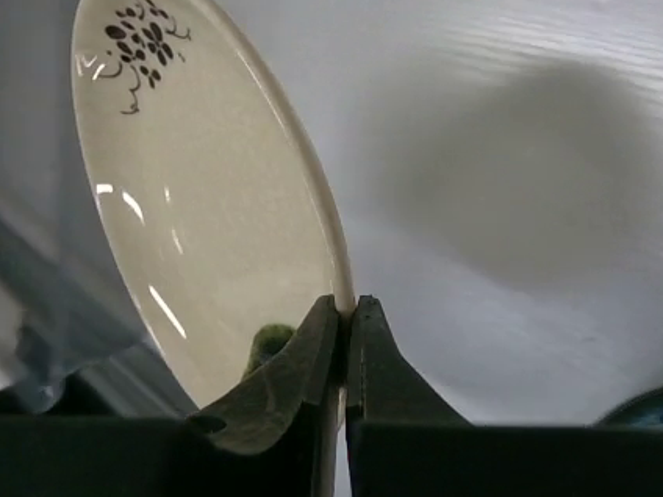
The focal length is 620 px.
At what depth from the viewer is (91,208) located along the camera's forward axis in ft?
1.639

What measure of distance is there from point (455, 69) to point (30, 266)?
1.634ft

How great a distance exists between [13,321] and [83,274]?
18.5cm

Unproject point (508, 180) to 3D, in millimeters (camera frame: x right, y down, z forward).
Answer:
(72, -27, 243)

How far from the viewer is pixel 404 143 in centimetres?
27.7

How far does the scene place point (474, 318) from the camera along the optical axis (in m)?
0.263

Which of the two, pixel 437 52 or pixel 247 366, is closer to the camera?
pixel 247 366

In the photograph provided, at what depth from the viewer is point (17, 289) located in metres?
0.635

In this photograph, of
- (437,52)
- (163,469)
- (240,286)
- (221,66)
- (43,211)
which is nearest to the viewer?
(163,469)

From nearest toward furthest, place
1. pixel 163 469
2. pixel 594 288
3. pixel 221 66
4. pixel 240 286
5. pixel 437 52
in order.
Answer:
1. pixel 163 469
2. pixel 221 66
3. pixel 240 286
4. pixel 594 288
5. pixel 437 52

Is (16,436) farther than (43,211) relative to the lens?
No

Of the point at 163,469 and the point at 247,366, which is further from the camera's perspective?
the point at 247,366

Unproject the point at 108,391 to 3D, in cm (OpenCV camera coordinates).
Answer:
(-18.3, 11.8, 52.2)

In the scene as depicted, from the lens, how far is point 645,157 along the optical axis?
0.205m

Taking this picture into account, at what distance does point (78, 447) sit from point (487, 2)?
0.243 metres

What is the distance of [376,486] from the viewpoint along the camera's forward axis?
32mm

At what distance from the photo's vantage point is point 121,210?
237 millimetres

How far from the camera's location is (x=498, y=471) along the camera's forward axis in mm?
32

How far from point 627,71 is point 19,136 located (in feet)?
1.784

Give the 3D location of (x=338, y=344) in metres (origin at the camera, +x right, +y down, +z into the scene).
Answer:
(0.002, 0.018, 0.117)

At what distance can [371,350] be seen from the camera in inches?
4.10

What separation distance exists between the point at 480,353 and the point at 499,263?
0.042 meters

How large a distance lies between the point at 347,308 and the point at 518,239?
0.437 feet
